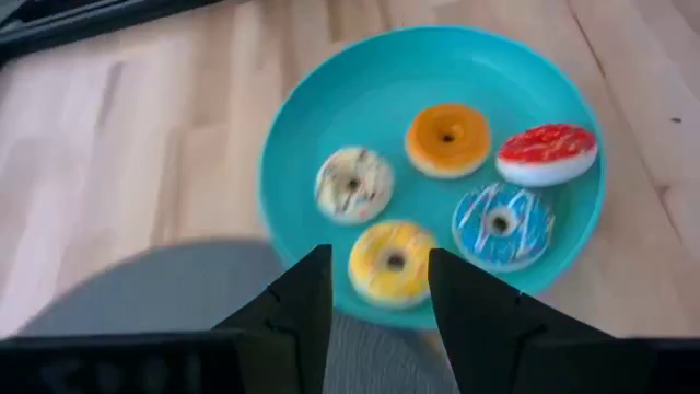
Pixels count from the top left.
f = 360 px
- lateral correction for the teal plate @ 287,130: Left.
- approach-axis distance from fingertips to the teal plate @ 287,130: 153 mm.
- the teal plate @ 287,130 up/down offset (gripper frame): Up 17 mm.
